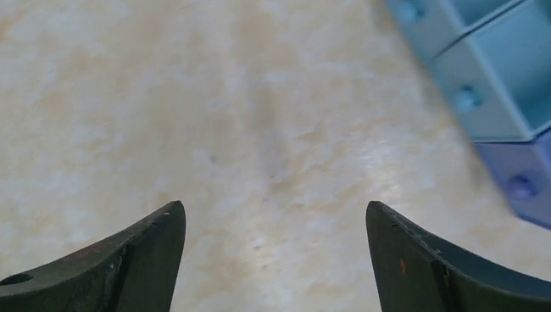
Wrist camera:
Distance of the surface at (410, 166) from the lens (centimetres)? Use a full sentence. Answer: The range from the camera to the surface at (410, 166) is 29.9 centimetres.
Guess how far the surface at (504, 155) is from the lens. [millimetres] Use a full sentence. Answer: The surface at (504, 155) has a depth from the camera of 256 millimetres.
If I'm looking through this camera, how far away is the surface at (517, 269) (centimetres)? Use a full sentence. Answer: From the viewpoint of this photo, the surface at (517, 269) is 29.6 centimetres away.
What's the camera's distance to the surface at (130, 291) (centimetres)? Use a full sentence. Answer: From where the picture was taken, the surface at (130, 291) is about 9.3 centimetres away.
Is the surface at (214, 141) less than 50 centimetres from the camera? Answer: yes
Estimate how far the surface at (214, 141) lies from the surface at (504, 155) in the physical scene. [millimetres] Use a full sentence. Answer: The estimated distance from the surface at (214, 141) to the surface at (504, 155) is 222 millimetres.
